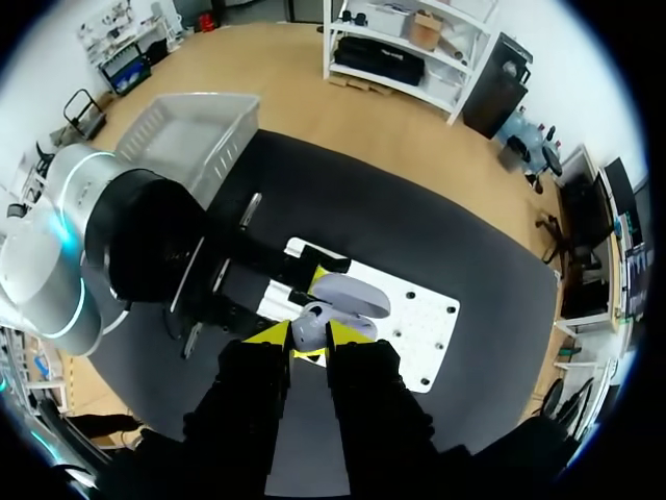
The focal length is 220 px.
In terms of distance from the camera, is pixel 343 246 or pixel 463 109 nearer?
pixel 343 246

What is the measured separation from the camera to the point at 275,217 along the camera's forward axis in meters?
0.347

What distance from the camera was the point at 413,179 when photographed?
124.2 cm

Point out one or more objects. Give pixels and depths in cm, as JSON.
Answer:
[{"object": "earbud", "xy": [309, 325], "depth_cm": 10.9}, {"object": "open lid", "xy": [352, 295], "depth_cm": 12.0}]

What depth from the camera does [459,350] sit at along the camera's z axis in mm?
283

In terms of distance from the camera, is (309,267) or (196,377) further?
(196,377)

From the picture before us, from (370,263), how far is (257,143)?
1.016 feet

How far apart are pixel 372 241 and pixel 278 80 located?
1.902 metres

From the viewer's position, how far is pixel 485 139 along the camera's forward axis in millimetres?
1408

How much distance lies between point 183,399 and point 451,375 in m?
0.452

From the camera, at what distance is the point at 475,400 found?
250 mm

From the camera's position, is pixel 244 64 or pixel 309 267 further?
pixel 244 64

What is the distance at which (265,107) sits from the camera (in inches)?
55.61

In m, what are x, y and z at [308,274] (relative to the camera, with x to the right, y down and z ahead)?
(-0.007, 0.020, 0.145)

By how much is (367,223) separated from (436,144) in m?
1.452

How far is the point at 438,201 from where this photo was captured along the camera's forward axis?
0.362 meters

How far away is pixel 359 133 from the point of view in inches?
52.71

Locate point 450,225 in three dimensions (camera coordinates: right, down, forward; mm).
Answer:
(237, -33, 348)
